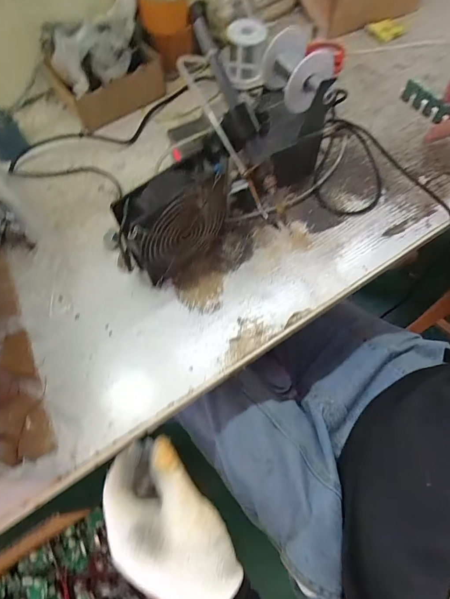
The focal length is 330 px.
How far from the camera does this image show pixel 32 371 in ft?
1.205

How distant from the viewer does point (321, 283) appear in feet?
1.407

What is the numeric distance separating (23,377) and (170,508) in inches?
9.76

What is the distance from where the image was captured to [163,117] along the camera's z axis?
591 millimetres

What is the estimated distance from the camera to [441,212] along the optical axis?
47.1cm

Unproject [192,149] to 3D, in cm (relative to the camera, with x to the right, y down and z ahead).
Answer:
(-4.4, -18.8, 44.4)

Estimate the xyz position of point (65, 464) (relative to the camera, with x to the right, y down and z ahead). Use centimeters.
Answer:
(-17.1, 17.8, 31.8)

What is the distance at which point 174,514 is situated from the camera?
22.4 centimetres

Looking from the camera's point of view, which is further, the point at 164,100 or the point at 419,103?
the point at 164,100

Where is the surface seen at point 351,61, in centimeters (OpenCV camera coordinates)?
(20.9, -39.4, 62.0)

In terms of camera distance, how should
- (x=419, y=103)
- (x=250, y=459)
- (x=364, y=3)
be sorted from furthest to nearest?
(x=364, y=3), (x=419, y=103), (x=250, y=459)

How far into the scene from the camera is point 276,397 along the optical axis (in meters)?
0.835

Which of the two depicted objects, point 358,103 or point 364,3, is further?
point 364,3

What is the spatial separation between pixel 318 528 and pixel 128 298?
1.154 feet

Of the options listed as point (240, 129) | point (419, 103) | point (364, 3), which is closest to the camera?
point (240, 129)

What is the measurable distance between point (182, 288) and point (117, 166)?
0.241 metres

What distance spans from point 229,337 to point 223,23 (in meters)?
0.611

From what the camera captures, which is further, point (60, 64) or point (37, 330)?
point (60, 64)

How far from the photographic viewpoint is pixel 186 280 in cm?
43.7

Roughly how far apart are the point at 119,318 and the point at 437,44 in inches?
27.72

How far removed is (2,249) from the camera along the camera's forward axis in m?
0.452

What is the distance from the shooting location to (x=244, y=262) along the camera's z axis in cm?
44.6

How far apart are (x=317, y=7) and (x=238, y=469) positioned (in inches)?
29.75
